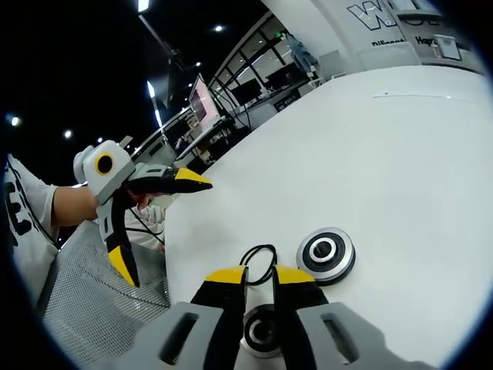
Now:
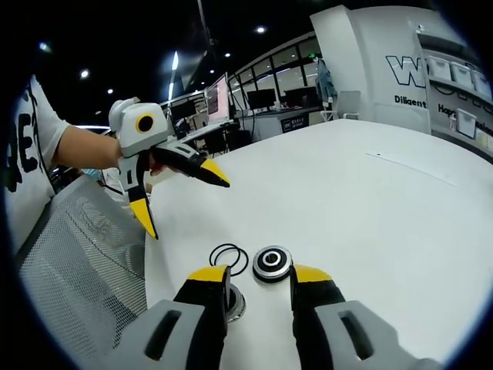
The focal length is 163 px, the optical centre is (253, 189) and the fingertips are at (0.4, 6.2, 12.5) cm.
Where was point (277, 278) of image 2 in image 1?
[338, 277]
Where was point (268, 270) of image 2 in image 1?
[321, 268]
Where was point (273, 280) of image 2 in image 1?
[333, 280]
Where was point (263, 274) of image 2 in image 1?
[317, 276]
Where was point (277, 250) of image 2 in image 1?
[327, 234]
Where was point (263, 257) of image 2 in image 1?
[310, 250]
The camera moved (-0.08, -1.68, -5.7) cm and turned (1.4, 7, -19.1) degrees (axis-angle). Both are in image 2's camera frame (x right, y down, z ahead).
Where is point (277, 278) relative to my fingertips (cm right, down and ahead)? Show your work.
Match in image 1: (338, 277)
Lens distortion: too large to triangulate
Depth ~ 14.6 cm
Right of the camera ~ 2.4 cm
Down from the camera ~ 9.0 cm
Offset = (right, down, depth) - fingertips = (2.4, 9.0, 14.6) - (0.4, 6.2, 12.5) = (2.0, 2.8, 2.1) cm
If I closed now, would that point be between the fingertips? no
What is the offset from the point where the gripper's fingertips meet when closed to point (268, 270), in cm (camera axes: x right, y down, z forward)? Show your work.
Match in image 1: (321, 268)
Lens distortion: too large to triangulate
Depth ~ 15.1 cm
Right of the camera ~ 1.5 cm
Down from the camera ~ 8.2 cm
Offset = (right, down, depth) - fingertips = (1.5, 8.2, 15.1) - (0.4, 6.2, 12.5) = (1.1, 2.0, 2.6) cm
If I closed now, would that point be between the fingertips? no
